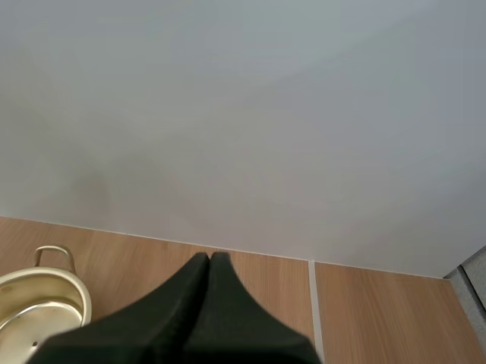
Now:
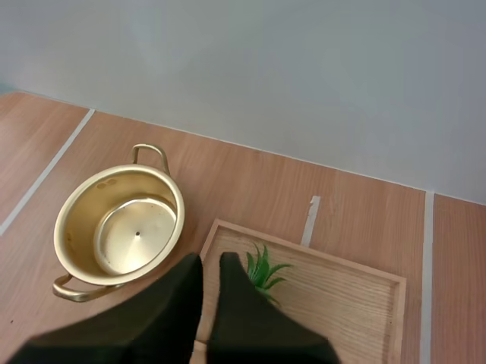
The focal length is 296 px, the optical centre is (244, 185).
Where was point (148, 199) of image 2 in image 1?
[50, 303]
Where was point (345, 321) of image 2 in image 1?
out of view
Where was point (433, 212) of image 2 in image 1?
[316, 278]
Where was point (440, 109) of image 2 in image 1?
[298, 198]
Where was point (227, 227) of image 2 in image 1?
hidden
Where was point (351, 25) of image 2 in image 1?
[224, 145]
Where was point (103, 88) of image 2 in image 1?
[4, 193]
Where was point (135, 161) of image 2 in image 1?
[37, 264]
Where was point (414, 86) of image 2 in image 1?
[276, 184]
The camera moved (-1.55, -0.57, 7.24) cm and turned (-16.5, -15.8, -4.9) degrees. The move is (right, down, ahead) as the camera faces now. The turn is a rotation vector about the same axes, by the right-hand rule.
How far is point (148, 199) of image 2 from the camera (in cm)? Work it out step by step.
In image 1: (50, 303)
Lens distortion: small
With the camera's turn undone = (50, 303) rotated by (16.5, 15.8, 4.9) degrees = (154, 193)
Shift in x = 154 - 148 = 6 px, too small to triangulate
Estimated depth ≈ 46.1 cm
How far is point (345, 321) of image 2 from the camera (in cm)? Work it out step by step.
In image 1: out of view, so can't triangulate
Estimated depth ≈ 36.2 cm
